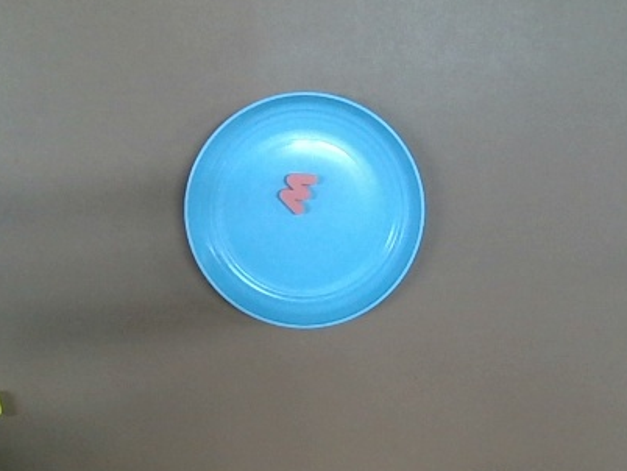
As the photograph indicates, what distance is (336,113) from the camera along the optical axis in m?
0.496

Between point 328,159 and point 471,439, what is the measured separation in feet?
1.004

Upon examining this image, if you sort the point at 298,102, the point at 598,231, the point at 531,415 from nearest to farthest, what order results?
the point at 298,102
the point at 598,231
the point at 531,415

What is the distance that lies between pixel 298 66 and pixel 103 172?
0.185 meters

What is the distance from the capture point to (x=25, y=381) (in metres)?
0.551

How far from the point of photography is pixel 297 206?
1.686 feet

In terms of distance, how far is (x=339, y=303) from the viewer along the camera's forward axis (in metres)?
0.528

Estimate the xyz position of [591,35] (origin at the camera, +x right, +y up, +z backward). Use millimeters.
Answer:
(232, 167, -501)

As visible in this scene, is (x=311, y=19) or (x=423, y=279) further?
(x=423, y=279)

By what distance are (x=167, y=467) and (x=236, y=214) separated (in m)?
0.258

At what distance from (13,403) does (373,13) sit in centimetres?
47.0

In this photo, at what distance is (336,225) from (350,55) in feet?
0.461

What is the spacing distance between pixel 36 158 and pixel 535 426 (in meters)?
0.518

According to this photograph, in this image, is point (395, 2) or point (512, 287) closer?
point (395, 2)

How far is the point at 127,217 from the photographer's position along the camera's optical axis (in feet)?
1.714

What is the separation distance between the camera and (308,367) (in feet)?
1.821

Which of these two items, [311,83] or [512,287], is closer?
[311,83]

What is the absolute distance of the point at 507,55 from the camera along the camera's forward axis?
0.503 metres

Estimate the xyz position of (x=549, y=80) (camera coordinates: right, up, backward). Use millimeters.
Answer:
(200, 131, -508)

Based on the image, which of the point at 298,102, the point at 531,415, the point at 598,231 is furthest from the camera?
the point at 531,415

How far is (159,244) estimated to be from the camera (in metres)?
0.527

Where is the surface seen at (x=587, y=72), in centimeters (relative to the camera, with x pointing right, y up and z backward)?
(23.2, 13.8, -50.7)

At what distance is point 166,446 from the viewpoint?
56.9cm
